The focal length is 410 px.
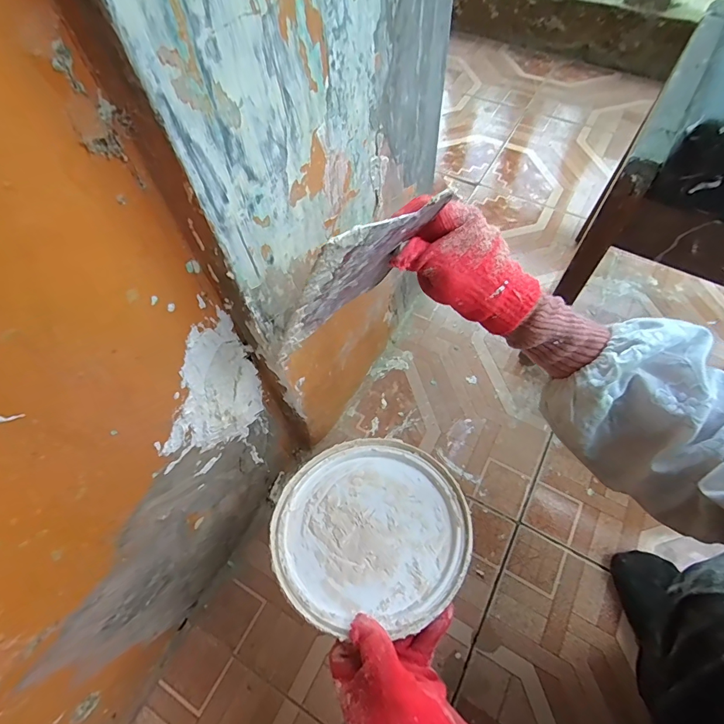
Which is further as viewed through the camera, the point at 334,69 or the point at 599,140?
the point at 599,140

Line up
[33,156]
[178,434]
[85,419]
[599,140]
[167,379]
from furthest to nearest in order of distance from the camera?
[599,140] > [178,434] > [167,379] > [85,419] > [33,156]

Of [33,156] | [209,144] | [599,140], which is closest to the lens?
[33,156]

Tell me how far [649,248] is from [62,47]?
46.3 centimetres

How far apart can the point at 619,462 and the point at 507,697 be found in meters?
0.311

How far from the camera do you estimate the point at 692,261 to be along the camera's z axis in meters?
0.390

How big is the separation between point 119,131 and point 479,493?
54.2 cm

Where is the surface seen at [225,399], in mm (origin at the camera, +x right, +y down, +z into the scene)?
(-120, 33, 362)

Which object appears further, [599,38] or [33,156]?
[599,38]

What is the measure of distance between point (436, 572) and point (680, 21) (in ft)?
3.937

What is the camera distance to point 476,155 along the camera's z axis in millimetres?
918

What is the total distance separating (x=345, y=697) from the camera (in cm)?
29.5

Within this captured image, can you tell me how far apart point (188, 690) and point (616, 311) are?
81.5 centimetres

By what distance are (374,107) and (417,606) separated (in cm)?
39.5

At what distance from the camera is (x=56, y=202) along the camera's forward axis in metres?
0.180

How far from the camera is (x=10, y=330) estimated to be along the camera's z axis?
0.182 meters

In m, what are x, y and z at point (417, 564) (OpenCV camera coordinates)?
(0.048, 0.173, 0.354)

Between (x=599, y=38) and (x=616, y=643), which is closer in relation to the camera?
(x=616, y=643)

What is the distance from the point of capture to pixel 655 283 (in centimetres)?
72.5

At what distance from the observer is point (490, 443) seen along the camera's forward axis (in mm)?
596

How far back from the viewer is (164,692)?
0.469m

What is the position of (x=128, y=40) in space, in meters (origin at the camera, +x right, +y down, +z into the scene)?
(-0.085, -0.118, 0.151)

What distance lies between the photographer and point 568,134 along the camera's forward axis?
948 millimetres
